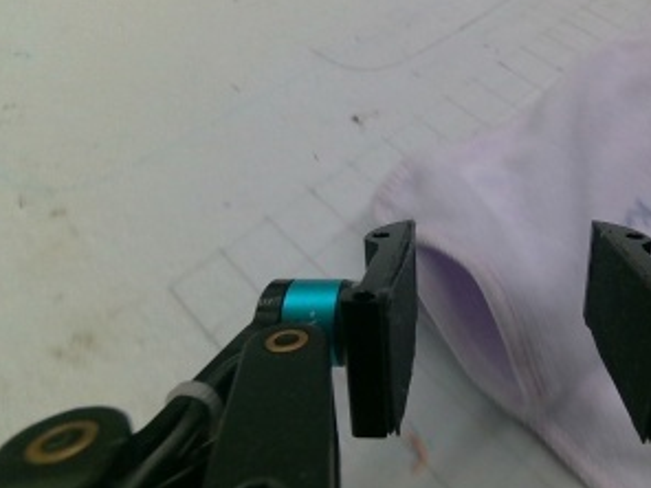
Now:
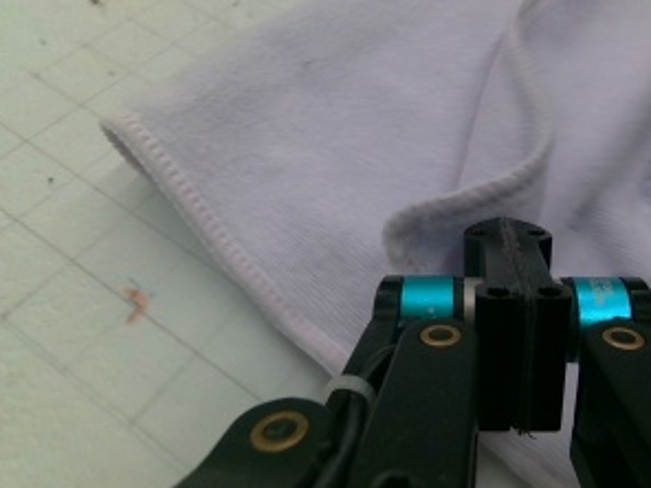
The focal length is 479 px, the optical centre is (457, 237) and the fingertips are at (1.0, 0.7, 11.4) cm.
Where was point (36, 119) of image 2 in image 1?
[316, 238]
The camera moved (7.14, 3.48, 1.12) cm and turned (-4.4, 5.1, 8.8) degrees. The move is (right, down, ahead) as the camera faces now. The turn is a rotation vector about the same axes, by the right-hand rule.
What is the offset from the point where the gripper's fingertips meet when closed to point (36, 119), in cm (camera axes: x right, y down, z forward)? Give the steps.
Match in image 1: (316, 238)
Lens distortion: small
With the camera's turn undone = (316, 238) rotated by (4.4, -5.1, -8.8) degrees = (267, 226)
Shift in x = 267 - 36 = 231 px
Pixels from centre = 267 - 457 = -190 px
Depth = (focal length · move right - pixels from centre · move ahead) / shift = (479 · 7.14 - (-190) · 1.12) / 231 = (3420.06 - (-212.8)) / 231 = 3632.86 / 231 = 15.7 cm
Right of the camera ≈ -14.0 cm
Down from the camera ≈ -3.9 cm
Offset = (right, down, depth) - fingertips = (-14.0, -3.9, 15.7) - (1.0, 0.7, 11.4) = (-15.0, -4.6, 4.3) cm
Would the fingertips close on that exact spot? no
